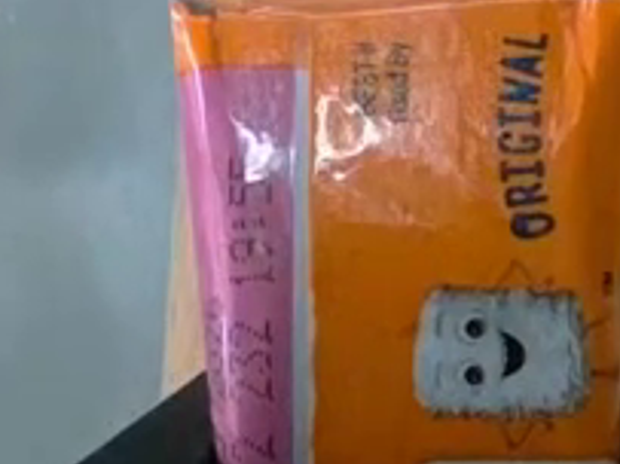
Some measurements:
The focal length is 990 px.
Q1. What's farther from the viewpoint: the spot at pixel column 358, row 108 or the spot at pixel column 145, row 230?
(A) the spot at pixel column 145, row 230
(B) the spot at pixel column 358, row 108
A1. A

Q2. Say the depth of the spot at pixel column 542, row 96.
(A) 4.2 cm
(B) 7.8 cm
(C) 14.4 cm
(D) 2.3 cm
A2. B

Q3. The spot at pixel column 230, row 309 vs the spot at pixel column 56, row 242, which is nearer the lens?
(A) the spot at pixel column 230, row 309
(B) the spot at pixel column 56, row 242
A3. A

